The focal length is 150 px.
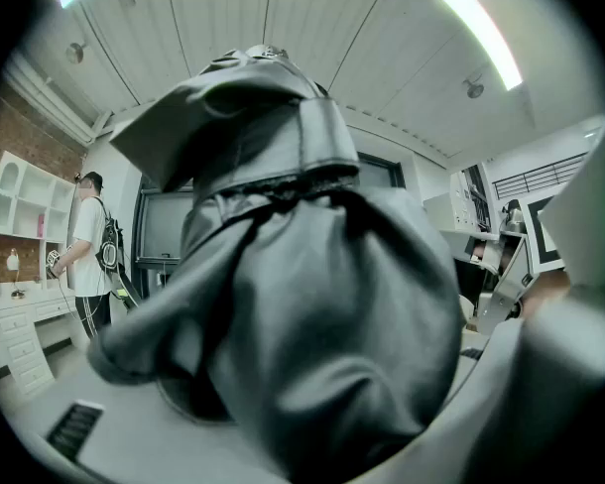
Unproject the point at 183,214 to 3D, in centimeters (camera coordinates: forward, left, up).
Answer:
(132.1, 125.1, 28.7)

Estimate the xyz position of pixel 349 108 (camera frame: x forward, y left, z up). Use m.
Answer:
(1.412, -0.578, 1.620)

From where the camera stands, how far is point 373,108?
136.1 centimetres

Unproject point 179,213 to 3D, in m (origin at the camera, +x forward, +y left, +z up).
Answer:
(1.308, 1.314, 0.300)

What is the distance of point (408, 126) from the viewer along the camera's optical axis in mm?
1522

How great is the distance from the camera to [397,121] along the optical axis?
58.40 inches

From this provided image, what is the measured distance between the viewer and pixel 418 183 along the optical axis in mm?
1725

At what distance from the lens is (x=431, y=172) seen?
1.84m

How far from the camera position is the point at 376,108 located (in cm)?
135.4

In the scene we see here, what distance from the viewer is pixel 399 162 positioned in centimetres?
195.9

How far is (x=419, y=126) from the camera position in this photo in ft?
4.86

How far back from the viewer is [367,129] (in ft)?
5.00
